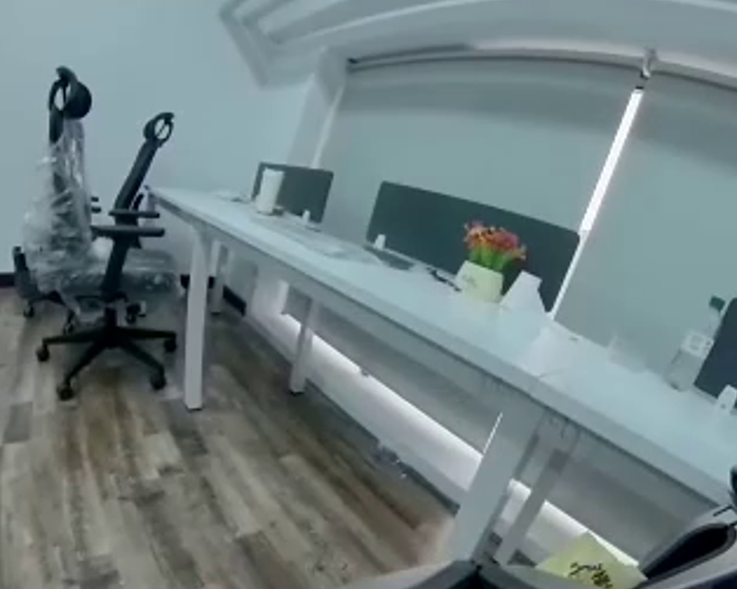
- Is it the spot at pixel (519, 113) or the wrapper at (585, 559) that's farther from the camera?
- the spot at pixel (519, 113)
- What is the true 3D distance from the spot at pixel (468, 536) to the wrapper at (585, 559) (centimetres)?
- about 30.4 centimetres
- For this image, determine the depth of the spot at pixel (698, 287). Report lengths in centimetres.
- about 78.8 centimetres
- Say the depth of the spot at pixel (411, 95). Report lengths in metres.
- about 1.830 metres
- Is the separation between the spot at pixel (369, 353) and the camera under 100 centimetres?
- no
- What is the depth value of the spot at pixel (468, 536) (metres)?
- about 0.409 metres
